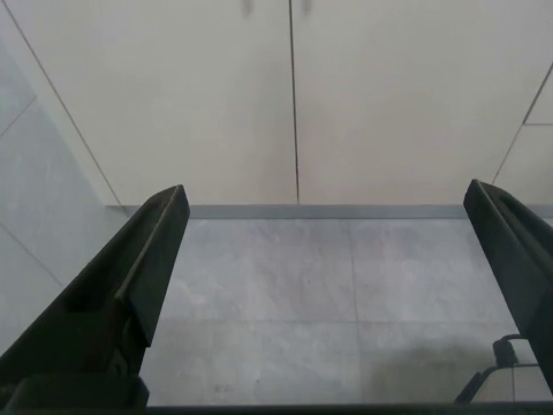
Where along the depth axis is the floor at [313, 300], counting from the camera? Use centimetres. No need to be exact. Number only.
84
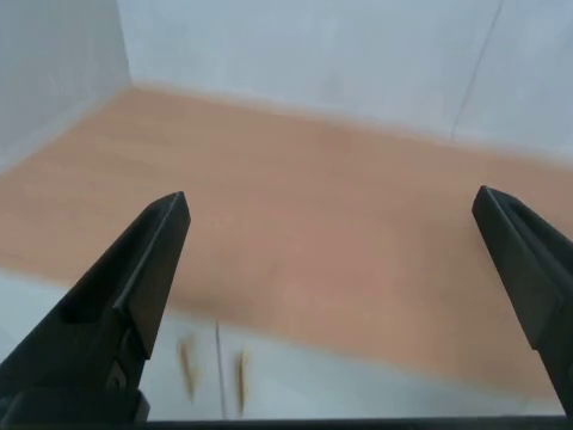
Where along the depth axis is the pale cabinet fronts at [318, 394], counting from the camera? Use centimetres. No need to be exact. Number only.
55
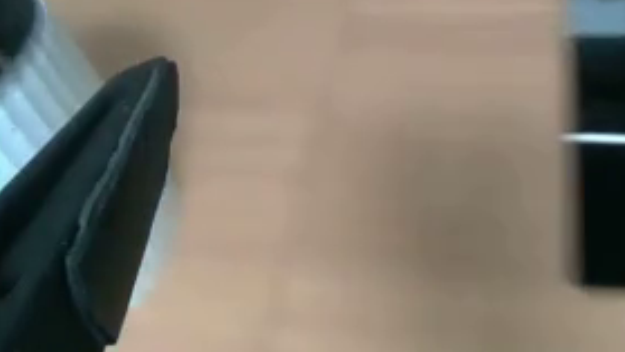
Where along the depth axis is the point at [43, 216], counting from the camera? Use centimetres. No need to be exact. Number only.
10
